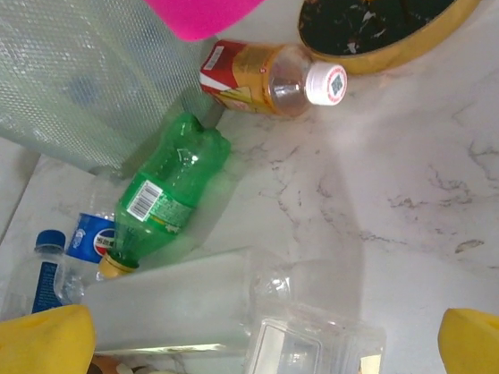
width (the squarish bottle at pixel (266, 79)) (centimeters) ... 5.1
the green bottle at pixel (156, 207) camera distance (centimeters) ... 29.2
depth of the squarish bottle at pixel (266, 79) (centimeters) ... 26.8
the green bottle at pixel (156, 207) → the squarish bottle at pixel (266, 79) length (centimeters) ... 13.7
